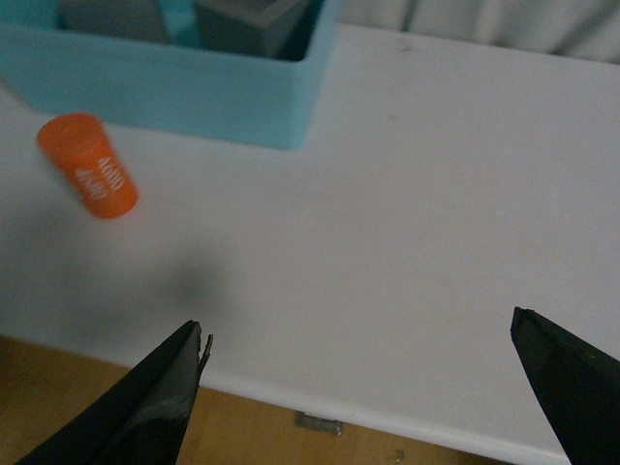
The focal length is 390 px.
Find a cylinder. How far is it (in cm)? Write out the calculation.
Location: (89, 166)
Edges: (56, 118), (129, 211)
Size in the image = sqrt((129 - 56)^2 + (211 - 118)^2) = 118 px
Physical size ≈ 9.0 cm
Depth = focal length * physical size / size in the image = 390 * 9.0 / 118 = 29.7 cm
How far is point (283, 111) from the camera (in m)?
0.34
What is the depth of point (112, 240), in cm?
33.0
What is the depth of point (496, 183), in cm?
37.9
